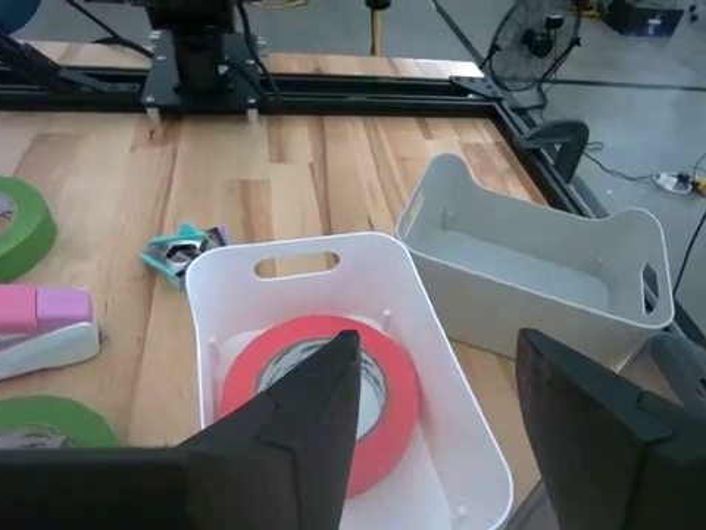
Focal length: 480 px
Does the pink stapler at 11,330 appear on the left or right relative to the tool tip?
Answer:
left
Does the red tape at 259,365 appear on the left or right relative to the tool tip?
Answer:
left
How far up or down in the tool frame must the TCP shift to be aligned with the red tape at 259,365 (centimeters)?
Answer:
down: 10.7 cm
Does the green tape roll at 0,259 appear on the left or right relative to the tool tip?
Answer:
left
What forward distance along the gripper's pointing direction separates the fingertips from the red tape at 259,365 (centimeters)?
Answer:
16.3 cm
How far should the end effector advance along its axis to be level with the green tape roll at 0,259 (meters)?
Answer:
0.224 m
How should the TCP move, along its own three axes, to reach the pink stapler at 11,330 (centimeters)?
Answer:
left: 23.7 cm / down: 7.5 cm / forward: 14.9 cm
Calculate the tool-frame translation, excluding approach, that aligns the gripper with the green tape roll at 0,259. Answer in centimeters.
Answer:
left: 29.7 cm / down: 5.8 cm
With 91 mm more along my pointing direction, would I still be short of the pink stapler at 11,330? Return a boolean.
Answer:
true
